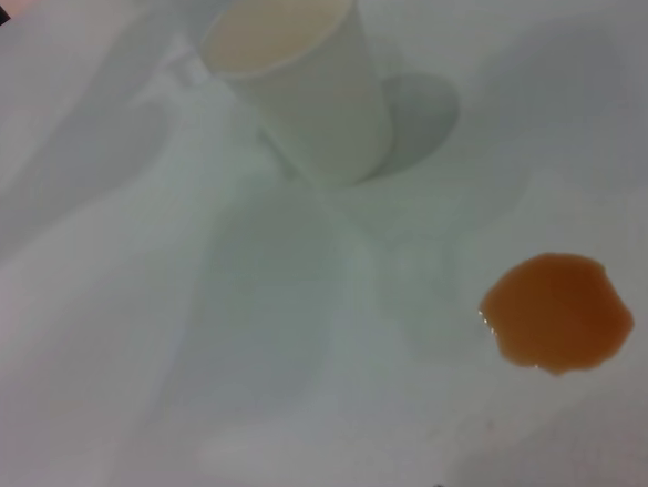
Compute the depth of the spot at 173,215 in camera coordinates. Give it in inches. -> 14.9 in
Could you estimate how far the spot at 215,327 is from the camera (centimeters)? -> 31.4 cm
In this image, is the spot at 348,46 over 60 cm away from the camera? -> no
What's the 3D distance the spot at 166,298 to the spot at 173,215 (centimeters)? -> 5.9 cm
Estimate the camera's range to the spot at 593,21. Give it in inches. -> 12.9 in
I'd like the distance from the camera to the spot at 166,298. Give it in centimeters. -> 34.0 cm
